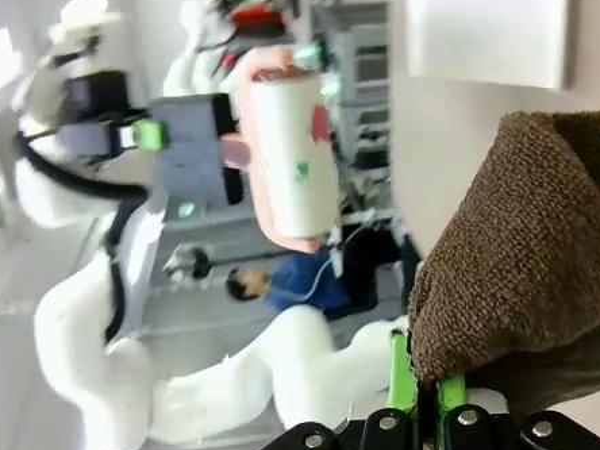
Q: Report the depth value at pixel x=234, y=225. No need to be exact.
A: 214 in.
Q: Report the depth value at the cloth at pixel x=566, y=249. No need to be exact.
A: 4 in.
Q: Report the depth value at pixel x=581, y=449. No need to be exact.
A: 3 in.
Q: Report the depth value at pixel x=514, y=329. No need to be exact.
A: 4 in.
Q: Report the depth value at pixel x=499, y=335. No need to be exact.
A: 4 in.
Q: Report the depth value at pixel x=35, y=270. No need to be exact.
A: 104 in.
